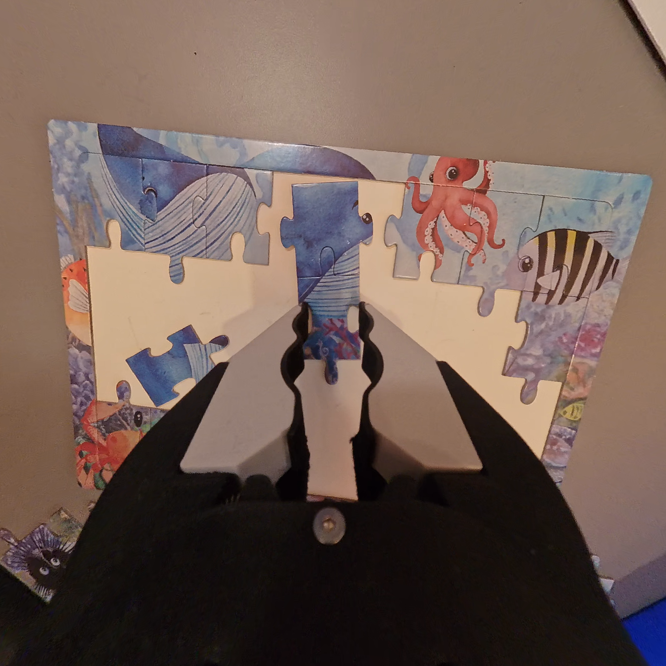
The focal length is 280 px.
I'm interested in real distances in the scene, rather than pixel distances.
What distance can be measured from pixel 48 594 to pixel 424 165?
1.252ft

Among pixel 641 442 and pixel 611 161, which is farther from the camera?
pixel 641 442

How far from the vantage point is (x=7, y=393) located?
0.175 metres

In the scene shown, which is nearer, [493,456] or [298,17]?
[493,456]

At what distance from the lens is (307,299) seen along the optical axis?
0.510 ft

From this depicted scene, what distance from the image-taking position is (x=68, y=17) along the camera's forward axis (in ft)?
0.441

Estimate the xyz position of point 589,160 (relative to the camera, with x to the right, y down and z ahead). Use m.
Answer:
(0.124, -0.084, 0.136)

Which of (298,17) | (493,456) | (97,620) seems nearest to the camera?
(97,620)

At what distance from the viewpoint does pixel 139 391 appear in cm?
17.1

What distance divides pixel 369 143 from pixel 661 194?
145mm

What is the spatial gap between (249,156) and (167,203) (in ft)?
0.168

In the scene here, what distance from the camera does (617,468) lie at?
166 millimetres

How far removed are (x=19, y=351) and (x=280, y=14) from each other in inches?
9.21

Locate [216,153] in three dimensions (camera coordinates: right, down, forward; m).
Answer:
(-0.060, -0.092, 0.144)

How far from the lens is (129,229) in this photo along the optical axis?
15.3 centimetres

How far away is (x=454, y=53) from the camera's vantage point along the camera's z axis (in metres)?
0.130

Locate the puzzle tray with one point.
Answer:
[594, 187]

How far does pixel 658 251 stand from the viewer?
14.2cm
